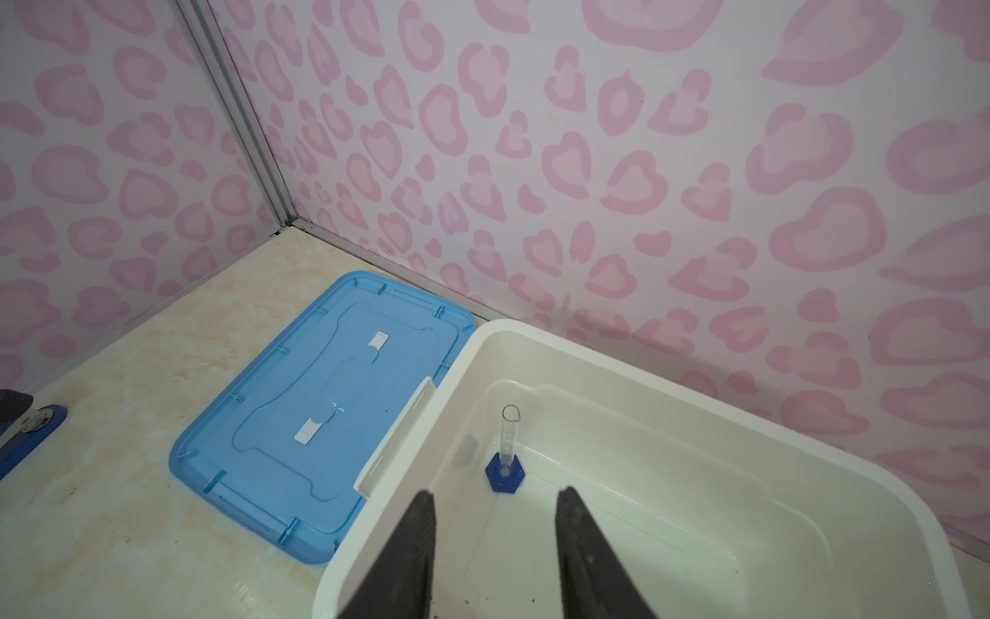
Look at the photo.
Question: Would nudging the camera leftward bring the blue lid closer to the middle of the view? Return JSON.
Answer: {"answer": "yes"}

Question: As the wrist camera sees it, which direction, right or left, takes the gripper away from contact with the blue lid? Return JSON.
Answer: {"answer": "right"}

